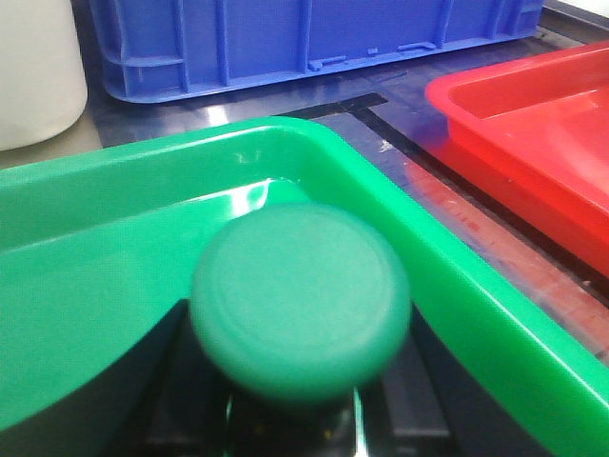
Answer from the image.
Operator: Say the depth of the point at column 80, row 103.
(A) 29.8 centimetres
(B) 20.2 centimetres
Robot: (A) 29.8 centimetres
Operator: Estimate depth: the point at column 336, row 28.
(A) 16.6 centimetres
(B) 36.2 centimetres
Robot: (B) 36.2 centimetres
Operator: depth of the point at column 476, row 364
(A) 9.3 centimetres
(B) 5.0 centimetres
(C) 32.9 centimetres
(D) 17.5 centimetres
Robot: (D) 17.5 centimetres
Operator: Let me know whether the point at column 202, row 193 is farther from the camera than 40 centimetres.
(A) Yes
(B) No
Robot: (B) No
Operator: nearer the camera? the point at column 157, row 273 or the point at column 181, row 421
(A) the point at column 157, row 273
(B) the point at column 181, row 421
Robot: (B) the point at column 181, row 421
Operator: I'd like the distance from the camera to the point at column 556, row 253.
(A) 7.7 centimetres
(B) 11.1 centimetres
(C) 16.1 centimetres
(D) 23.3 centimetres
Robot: (D) 23.3 centimetres
